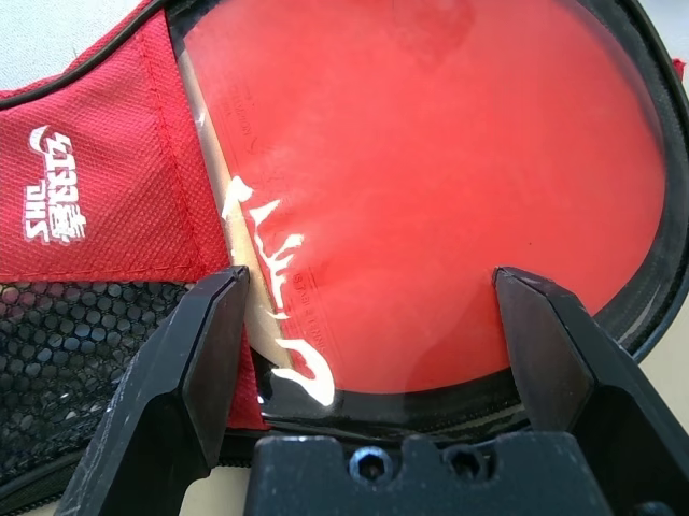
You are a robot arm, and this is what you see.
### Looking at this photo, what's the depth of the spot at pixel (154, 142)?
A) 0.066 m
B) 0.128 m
B

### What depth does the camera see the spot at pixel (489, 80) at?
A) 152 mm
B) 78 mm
A

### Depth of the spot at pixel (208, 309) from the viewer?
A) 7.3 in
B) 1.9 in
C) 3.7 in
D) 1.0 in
C

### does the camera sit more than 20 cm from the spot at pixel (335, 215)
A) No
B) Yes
A

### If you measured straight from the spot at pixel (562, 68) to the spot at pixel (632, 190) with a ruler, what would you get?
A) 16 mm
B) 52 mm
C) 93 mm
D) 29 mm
B

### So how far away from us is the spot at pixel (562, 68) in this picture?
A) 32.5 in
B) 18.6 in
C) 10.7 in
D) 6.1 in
D

